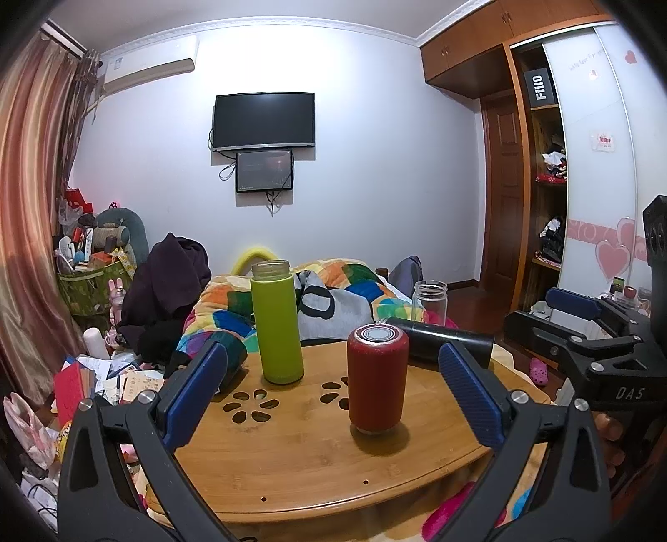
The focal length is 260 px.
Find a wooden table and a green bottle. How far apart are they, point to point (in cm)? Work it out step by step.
Wooden table: at (300, 463), depth ≈ 21.0 cm
Green bottle: at (277, 321), depth ≈ 34.0 cm
Difference in the image plane ≈ 13.8 cm
Depth difference = 34.0 - 21.0 = 13.0 cm
Distance = √(difference in the image plane² + depth difference²) = √(13.8² + 13.0²) = 19.0 cm
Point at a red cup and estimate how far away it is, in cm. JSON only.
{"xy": [377, 382], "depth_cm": 21.9}
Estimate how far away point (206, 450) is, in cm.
21.0
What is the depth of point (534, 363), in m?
1.08
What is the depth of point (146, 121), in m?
1.33
